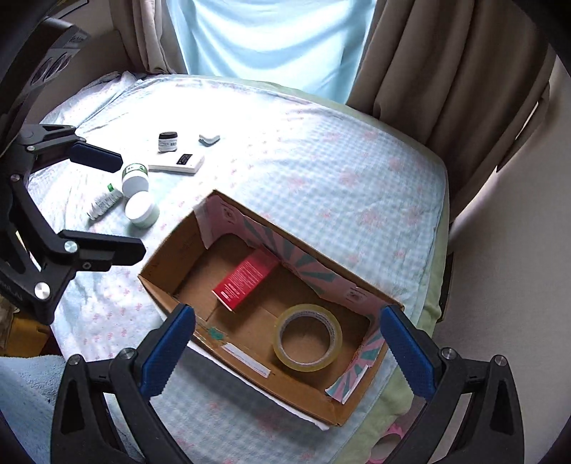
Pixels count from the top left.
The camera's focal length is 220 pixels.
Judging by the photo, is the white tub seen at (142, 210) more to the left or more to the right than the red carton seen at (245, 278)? left
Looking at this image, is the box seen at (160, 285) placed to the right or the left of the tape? left
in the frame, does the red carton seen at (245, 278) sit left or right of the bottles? right
